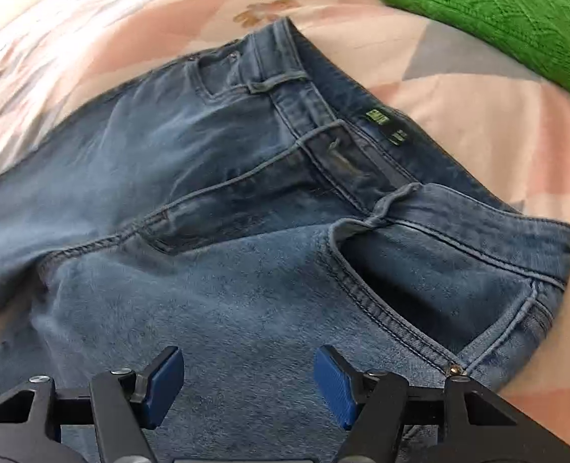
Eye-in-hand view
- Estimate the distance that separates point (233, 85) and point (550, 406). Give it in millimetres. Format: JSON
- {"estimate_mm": 327}
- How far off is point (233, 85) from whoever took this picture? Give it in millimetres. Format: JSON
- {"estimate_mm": 313}
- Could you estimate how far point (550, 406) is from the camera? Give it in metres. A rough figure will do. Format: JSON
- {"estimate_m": 0.14}
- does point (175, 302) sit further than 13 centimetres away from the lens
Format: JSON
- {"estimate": true}
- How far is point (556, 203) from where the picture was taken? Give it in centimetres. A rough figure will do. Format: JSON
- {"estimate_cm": 20}
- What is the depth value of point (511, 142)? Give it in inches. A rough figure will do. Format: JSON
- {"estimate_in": 9}
